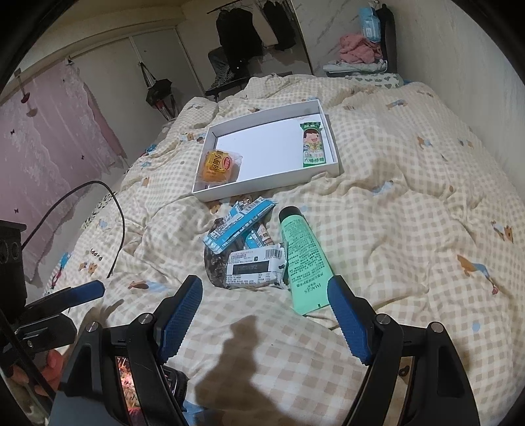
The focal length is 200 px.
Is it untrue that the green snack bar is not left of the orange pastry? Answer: No
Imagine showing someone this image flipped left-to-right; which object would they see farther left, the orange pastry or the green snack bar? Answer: The green snack bar
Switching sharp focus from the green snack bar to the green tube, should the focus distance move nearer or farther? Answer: Nearer
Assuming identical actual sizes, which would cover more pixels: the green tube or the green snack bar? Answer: The green tube
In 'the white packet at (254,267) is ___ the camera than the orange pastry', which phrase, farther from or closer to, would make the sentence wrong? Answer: Farther from
